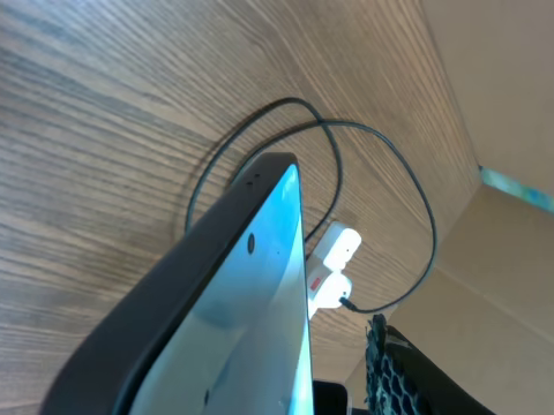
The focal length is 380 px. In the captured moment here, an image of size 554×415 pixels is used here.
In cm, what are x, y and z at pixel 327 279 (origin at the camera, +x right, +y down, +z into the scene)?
(6.3, 9.0, 46.3)

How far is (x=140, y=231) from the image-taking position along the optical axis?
32.8cm

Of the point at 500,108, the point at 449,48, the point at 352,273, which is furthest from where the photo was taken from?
the point at 352,273

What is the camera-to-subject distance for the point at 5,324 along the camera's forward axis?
0.29 metres

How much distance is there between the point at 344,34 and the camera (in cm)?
36.7

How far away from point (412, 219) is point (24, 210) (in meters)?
0.57

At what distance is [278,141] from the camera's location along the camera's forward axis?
0.38 metres

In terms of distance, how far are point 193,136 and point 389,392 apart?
0.27m

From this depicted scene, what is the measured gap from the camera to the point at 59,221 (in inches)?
11.11

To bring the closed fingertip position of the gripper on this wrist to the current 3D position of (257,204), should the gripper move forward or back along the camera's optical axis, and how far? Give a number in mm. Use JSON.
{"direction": "back", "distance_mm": 29}

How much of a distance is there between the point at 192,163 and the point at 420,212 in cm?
47.6

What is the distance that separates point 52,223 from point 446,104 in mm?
523

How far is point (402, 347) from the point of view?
0.08 m

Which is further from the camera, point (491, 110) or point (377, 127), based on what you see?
point (491, 110)

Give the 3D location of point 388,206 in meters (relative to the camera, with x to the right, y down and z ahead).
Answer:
(0.175, -0.001, 0.579)

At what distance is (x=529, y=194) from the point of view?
0.70 meters

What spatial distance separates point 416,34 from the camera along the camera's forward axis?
1.420 feet

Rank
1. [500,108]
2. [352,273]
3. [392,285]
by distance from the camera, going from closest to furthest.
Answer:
[500,108] < [352,273] < [392,285]

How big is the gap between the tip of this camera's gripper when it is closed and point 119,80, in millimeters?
236

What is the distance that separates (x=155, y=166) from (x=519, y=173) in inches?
25.08

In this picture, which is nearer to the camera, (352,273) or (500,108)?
(500,108)

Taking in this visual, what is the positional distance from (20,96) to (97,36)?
59 millimetres

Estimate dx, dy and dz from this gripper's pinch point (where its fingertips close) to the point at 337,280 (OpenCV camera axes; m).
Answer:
(0.073, 0.059, 0.378)

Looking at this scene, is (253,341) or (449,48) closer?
(253,341)

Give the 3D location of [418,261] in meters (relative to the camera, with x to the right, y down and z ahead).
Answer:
(0.295, 0.112, 0.763)

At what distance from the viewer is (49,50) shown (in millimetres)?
232

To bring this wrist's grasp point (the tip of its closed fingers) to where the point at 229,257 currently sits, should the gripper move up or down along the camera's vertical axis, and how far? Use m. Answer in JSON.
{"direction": "up", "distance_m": 0.027}
